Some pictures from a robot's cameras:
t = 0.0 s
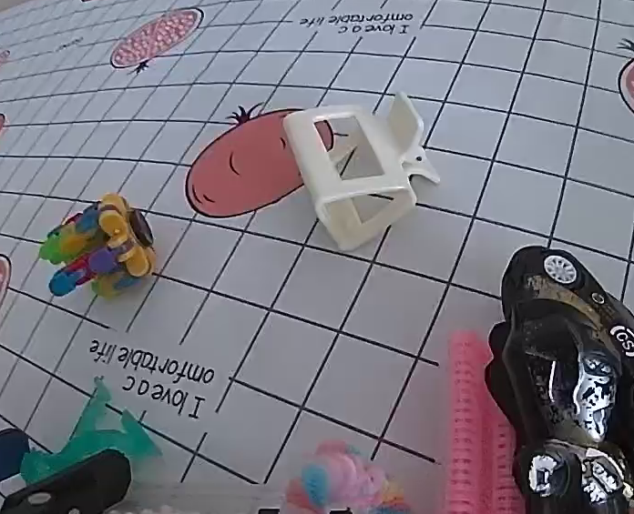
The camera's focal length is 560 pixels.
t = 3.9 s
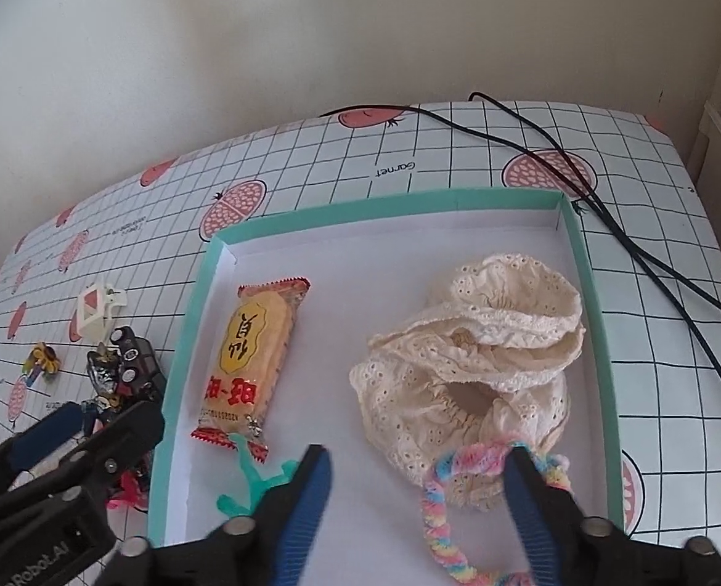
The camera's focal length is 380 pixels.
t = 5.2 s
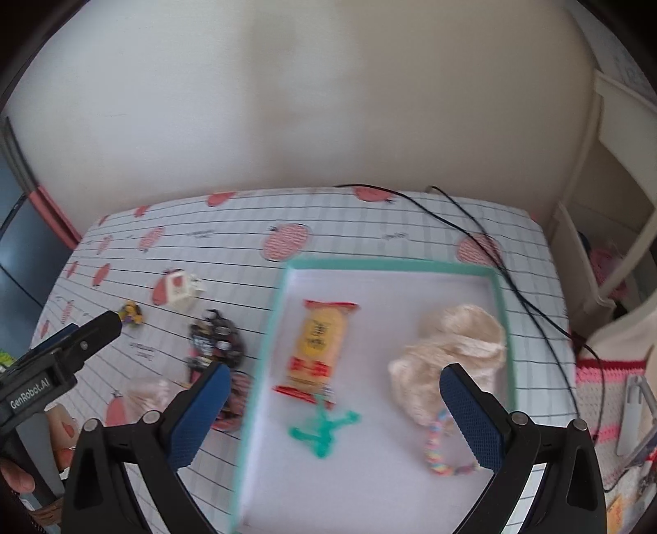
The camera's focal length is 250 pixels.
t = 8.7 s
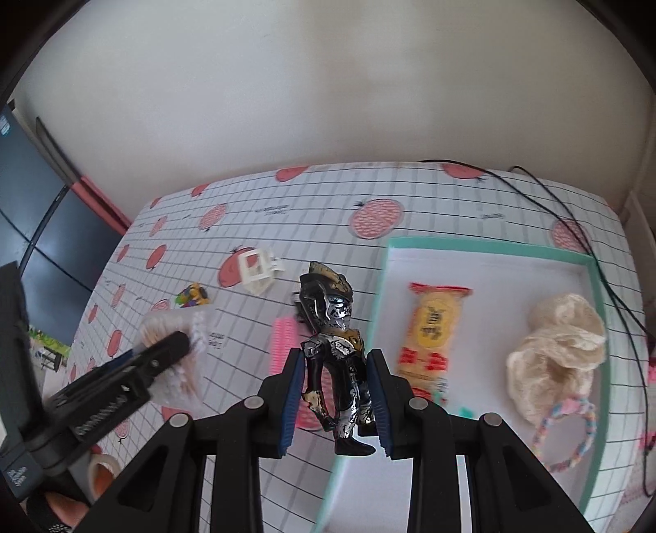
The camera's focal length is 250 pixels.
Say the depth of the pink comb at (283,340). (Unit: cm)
23.1cm.

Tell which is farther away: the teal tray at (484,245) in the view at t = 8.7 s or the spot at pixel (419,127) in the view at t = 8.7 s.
The spot at pixel (419,127) in the view at t = 8.7 s.

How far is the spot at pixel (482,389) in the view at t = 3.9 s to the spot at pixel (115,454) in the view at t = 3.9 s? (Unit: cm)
15.3cm.

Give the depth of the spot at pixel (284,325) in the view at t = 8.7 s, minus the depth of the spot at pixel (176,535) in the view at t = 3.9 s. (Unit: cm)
6.9cm.

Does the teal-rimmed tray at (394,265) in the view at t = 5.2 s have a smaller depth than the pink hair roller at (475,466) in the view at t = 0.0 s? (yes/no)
No.

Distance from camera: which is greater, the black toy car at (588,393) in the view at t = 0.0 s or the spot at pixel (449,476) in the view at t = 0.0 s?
The spot at pixel (449,476) in the view at t = 0.0 s.

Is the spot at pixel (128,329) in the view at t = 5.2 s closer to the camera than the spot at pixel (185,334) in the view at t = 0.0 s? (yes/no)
No.

